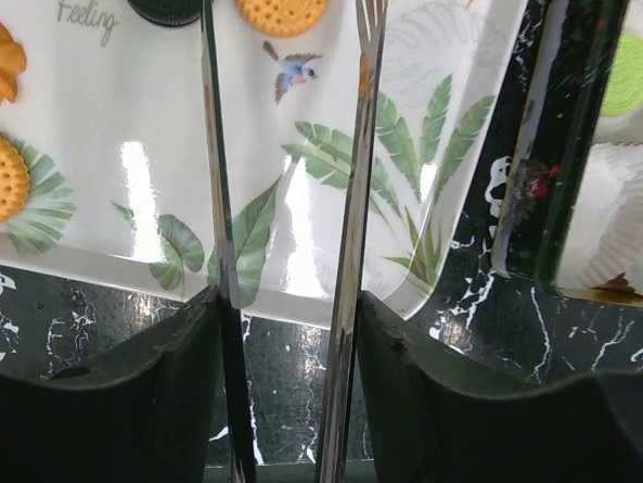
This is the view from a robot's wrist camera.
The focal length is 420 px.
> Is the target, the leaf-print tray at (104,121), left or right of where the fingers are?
Left, as far as I can tell.
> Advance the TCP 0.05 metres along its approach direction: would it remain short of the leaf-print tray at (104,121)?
yes
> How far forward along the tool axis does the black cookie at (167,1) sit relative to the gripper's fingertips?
That'd be 5.1 inches.
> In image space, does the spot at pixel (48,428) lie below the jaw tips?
Yes.
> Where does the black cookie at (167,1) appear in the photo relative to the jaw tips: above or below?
In the photo, the black cookie at (167,1) is above the jaw tips.
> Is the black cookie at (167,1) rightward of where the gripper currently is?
no
